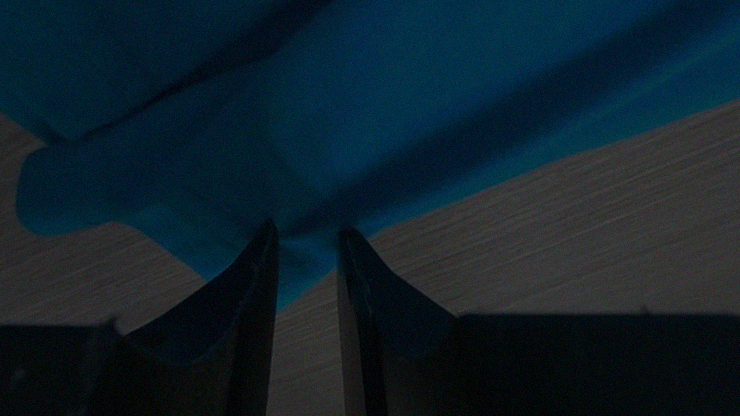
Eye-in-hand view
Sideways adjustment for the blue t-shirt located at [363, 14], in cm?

1.2 cm right.

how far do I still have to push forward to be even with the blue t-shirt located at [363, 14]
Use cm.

1.1 cm.

